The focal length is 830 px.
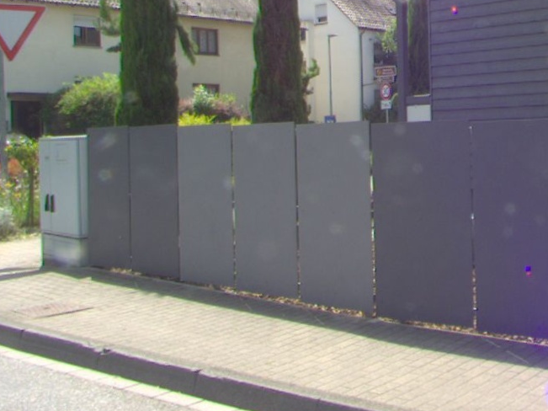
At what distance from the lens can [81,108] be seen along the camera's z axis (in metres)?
36.1

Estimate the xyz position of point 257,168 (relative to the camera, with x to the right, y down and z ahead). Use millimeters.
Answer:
(-123, -302, 7354)

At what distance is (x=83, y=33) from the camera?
145 ft

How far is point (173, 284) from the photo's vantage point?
8.31 metres

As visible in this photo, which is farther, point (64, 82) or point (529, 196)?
point (64, 82)

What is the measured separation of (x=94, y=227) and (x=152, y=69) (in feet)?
7.43

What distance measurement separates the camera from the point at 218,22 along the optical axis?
146 ft

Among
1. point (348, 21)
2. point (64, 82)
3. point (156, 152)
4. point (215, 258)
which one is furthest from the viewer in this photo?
point (348, 21)

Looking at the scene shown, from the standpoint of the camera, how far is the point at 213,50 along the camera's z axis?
45083mm

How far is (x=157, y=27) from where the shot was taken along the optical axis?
10.8 metres

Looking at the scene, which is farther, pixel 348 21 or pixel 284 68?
pixel 348 21

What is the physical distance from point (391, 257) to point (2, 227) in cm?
869

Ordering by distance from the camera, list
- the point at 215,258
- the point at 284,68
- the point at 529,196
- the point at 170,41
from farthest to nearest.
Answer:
the point at 284,68 → the point at 170,41 → the point at 215,258 → the point at 529,196

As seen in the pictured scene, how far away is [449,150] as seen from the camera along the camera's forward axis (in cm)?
573

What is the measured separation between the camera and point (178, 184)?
828cm

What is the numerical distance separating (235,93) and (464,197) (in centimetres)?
4027

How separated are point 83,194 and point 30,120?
102 ft

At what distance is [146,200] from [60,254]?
1904 millimetres

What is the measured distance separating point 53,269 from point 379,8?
1881 inches

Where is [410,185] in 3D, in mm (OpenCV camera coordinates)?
(980, -128, 5991)

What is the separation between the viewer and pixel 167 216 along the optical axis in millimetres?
8454

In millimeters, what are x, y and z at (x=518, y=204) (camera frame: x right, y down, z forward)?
(1609, 8, 5355)

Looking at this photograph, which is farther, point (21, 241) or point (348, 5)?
point (348, 5)
